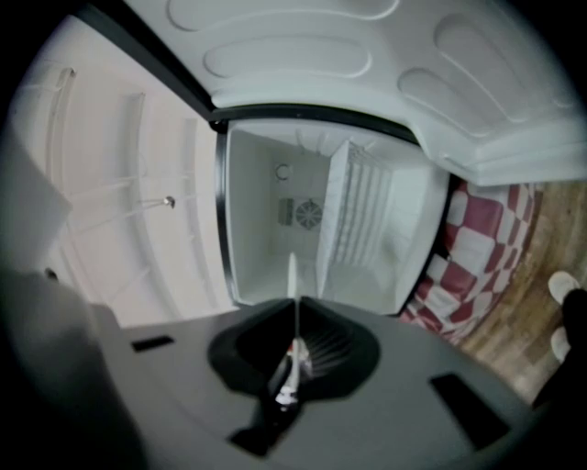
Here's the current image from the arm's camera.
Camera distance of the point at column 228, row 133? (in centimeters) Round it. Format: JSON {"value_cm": 18}
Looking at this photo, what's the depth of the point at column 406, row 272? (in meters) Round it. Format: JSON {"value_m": 0.28}
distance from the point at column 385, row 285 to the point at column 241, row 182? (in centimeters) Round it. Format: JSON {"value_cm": 45}
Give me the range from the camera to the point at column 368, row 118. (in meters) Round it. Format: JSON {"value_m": 0.12}
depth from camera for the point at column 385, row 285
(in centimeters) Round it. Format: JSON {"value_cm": 35}
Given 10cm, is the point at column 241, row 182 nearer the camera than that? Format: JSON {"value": false}
